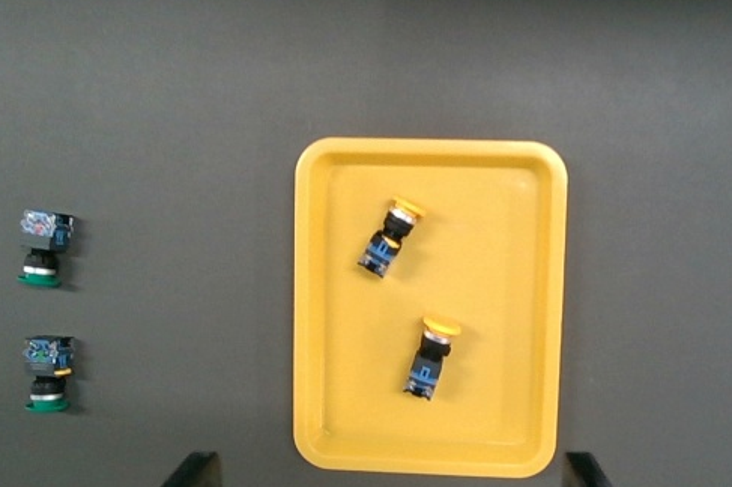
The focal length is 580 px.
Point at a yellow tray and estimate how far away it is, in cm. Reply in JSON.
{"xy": [480, 262], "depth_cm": 59.8}
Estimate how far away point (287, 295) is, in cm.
61.4
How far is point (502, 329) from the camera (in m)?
0.602
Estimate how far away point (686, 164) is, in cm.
58.0
